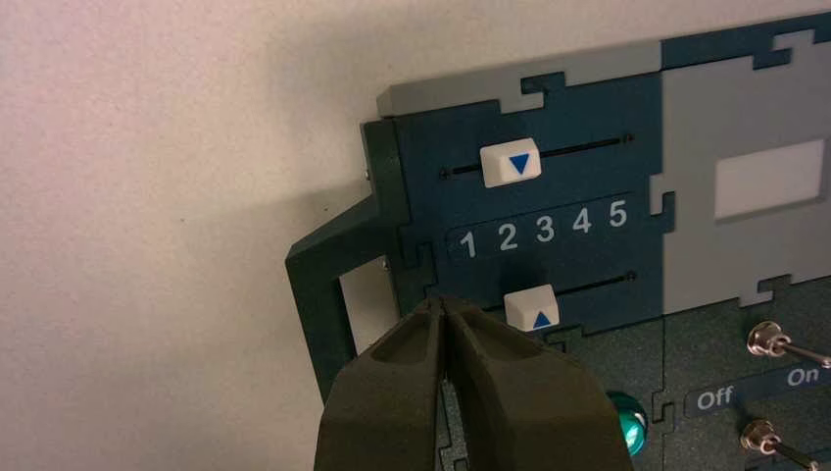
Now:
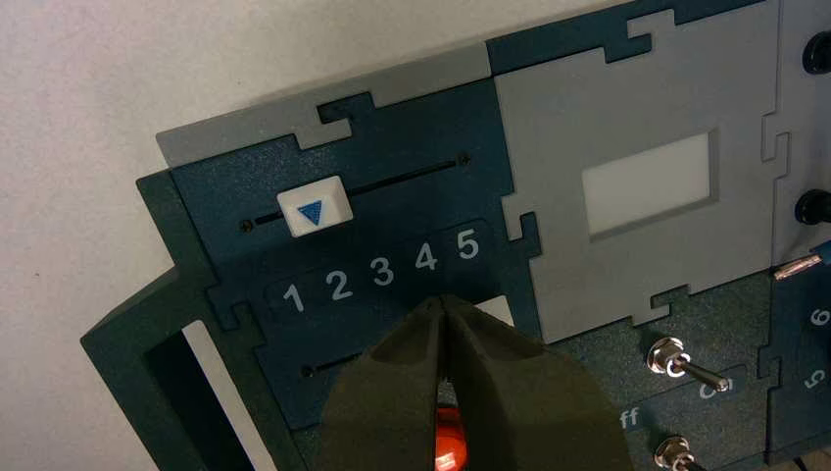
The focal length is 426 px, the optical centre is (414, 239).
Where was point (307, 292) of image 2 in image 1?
[480, 240]
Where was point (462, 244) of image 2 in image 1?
[613, 213]
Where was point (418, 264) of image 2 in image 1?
[575, 226]
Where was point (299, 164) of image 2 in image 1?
[497, 126]
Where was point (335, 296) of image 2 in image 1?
[503, 247]
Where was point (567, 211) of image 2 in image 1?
[701, 194]
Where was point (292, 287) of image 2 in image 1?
[469, 233]
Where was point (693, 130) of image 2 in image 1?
[812, 136]
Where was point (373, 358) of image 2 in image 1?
on the gripper
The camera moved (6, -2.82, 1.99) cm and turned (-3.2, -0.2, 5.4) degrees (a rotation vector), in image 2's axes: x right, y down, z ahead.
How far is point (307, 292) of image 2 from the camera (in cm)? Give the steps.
Match in image 1: (480, 240)
Lens distortion: small
Without the rotation = (480, 240) rotated by (3.2, 0.2, -5.4) degrees = (480, 210)
Parallax in x = 480 - 307 = 173 px
Pixels from centre = 480 - 414 = 66 px
Depth = (focal length * move right - pixels from centre * move ahead) / parallax = (426 * 6 - 66 * 1.99) / 173 = (2556 - 131.34) / 173 = 2424.66 / 173 = 14.0 cm
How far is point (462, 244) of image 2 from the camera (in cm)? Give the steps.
Match in image 1: (613, 213)
Lens distortion: small
Without the rotation = (613, 213) rotated by (3.2, 0.2, -5.4) degrees = (612, 170)
Parallax in x = 612 - 462 = 150 px
Pixels from centre = 612 - 414 = 198 px
Depth = (focal length * move right - pixels from centre * move ahead) / parallax = (426 * 6 - 198 * 1.99) / 150 = (2556 - 394.02) / 150 = 2161.98 / 150 = 14.4 cm
